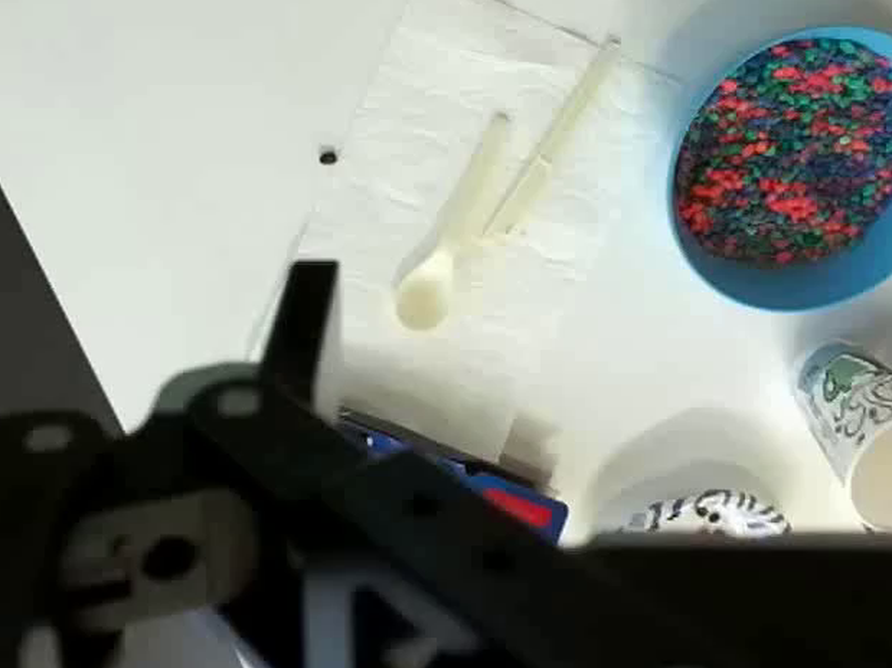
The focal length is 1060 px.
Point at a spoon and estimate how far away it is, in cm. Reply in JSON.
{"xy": [422, 291], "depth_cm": 67.0}
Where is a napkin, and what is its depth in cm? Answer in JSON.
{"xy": [480, 61], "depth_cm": 62.1}
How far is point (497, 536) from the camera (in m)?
0.088
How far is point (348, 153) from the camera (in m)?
0.632
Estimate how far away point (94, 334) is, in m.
0.654
